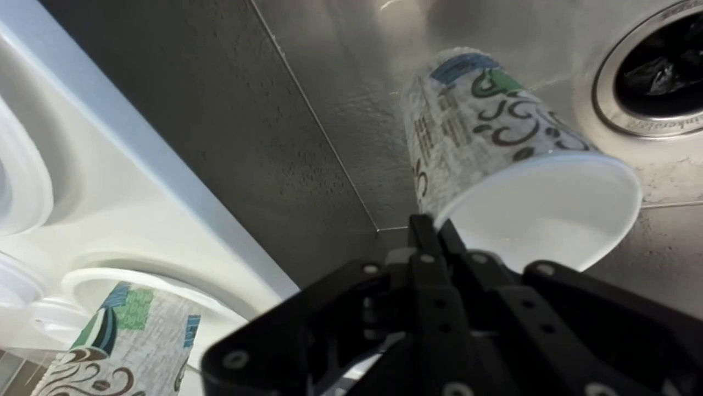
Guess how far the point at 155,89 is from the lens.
About 20.2 centimetres.
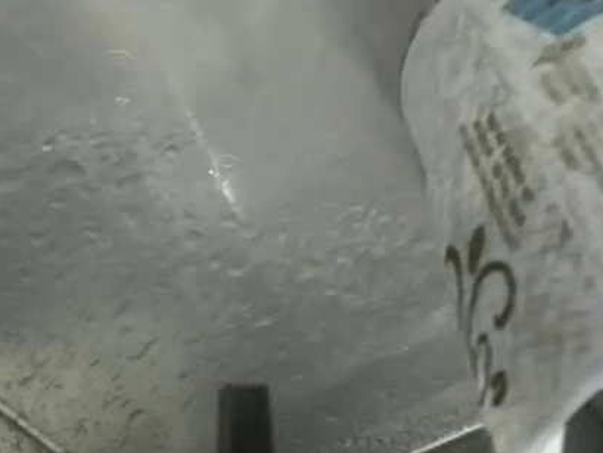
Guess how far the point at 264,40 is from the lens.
About 23.7 centimetres.
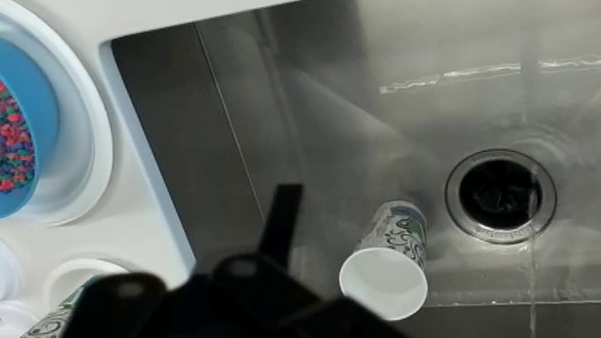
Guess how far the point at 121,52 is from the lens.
About 60.8 centimetres.
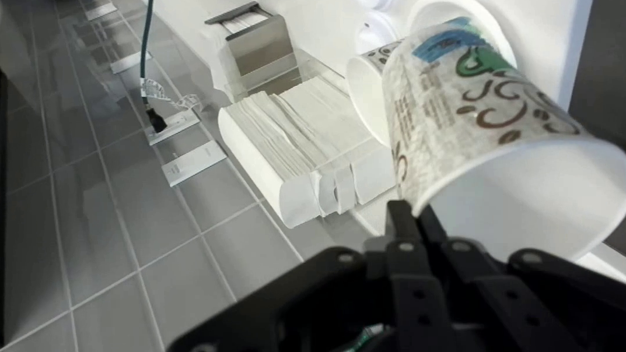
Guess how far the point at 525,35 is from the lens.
About 33.3 centimetres.
